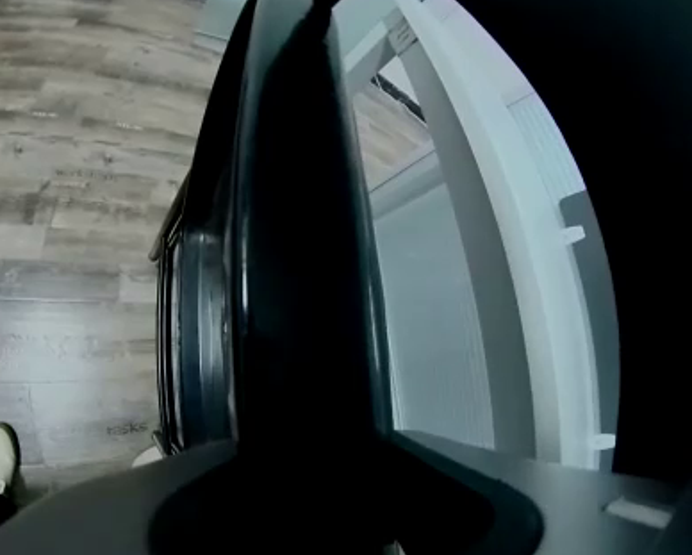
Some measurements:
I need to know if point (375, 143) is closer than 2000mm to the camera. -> Yes.
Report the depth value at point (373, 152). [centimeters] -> Point (373, 152) has a depth from the camera of 132.3cm.
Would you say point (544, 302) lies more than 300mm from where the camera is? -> No.
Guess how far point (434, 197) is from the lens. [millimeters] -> Point (434, 197) lies at roughly 949mm from the camera.
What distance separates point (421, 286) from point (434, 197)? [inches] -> A straight line from point (421, 286) to point (434, 197) would be 13.0in long.
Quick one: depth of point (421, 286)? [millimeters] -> The estimated depth of point (421, 286) from the camera is 986mm.
